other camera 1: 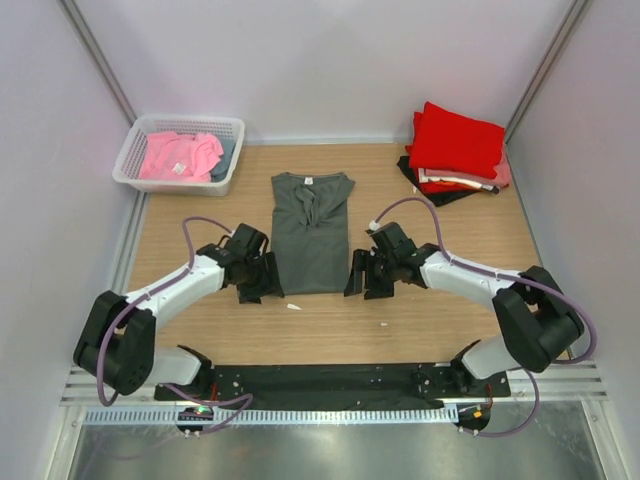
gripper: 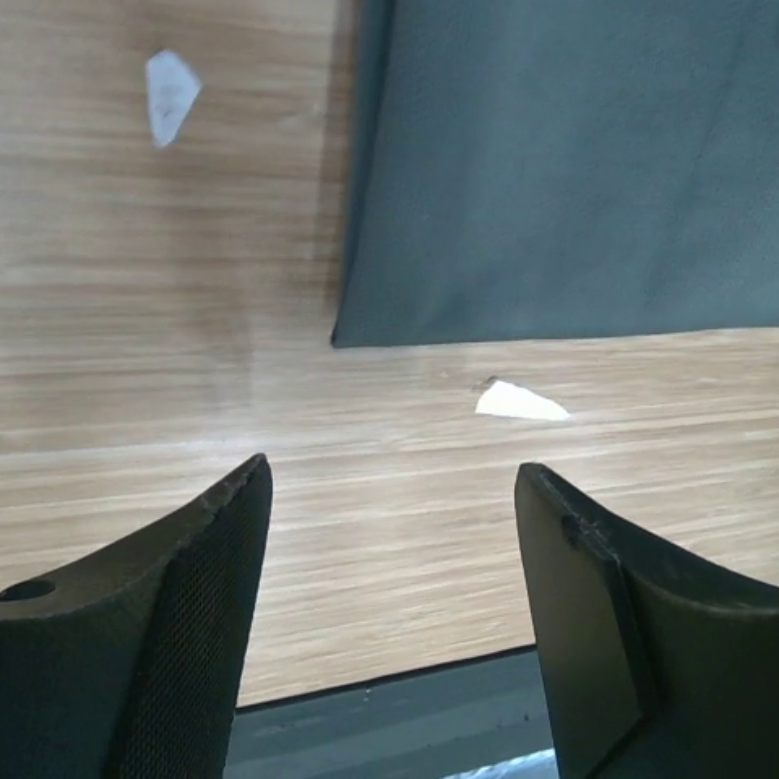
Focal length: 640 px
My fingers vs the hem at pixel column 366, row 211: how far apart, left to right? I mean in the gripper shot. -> 0.7cm left or so.
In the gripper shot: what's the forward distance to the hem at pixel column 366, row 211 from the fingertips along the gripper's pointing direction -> 4.1cm from the fingertips.
